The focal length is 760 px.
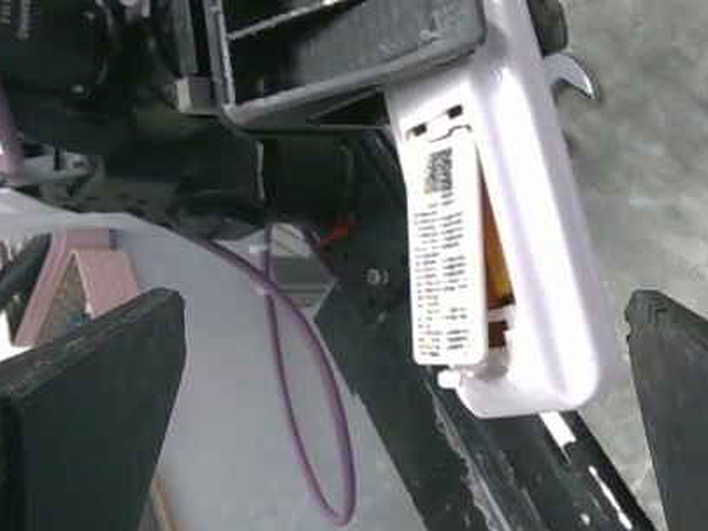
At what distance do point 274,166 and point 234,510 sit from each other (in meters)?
0.300

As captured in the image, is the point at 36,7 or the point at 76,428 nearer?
the point at 76,428

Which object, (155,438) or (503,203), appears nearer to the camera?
(155,438)

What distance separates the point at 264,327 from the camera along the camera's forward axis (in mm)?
589

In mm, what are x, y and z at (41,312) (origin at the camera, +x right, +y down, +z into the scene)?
(-329, 48, 852)

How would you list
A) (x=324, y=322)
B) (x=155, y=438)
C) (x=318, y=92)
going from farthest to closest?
1. (x=324, y=322)
2. (x=318, y=92)
3. (x=155, y=438)

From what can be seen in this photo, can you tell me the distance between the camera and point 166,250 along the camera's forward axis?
0.733 m

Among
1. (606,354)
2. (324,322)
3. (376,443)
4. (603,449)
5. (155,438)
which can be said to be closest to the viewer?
(155,438)

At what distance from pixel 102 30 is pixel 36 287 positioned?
62.4cm

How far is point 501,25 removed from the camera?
17.8cm

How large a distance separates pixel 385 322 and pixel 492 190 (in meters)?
0.299

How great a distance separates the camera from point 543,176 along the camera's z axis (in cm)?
17.5

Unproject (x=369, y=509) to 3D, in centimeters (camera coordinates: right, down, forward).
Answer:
(1.1, 14.9, 48.3)

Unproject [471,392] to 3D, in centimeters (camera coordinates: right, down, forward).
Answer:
(3.0, 3.2, 19.3)

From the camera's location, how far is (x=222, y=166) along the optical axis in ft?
1.327

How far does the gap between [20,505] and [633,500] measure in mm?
308

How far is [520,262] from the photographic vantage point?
176mm

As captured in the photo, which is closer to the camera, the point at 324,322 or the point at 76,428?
the point at 76,428

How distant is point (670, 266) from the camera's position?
32.6 cm

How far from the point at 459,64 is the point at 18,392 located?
12.5 cm

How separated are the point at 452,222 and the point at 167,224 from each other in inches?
11.57

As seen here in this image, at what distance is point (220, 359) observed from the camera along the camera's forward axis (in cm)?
64.3

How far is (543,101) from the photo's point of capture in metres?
0.179
